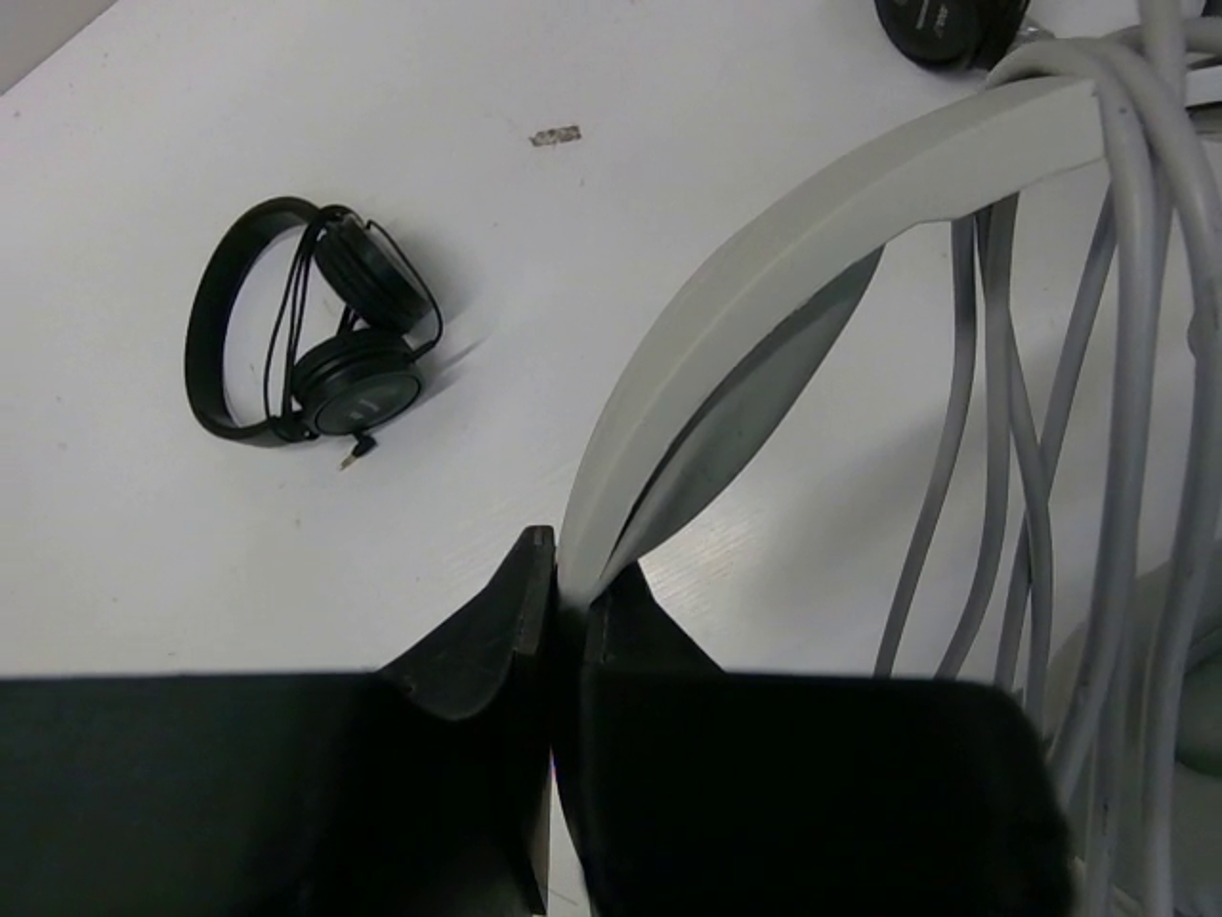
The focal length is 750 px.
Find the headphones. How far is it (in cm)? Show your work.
Location: (354, 383)
Edges: (295, 442), (336, 205)
Size in the image = sqrt((336 - 295)**2 + (442 - 205)**2) = 241 px
Physical size ~ 13.5 cm
Distance = focal length * physical size / size in the image = 750 * 13.5 / 241 = 42.0 cm
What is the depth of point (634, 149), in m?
0.430
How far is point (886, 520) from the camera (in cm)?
37.1
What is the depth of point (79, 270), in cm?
52.0
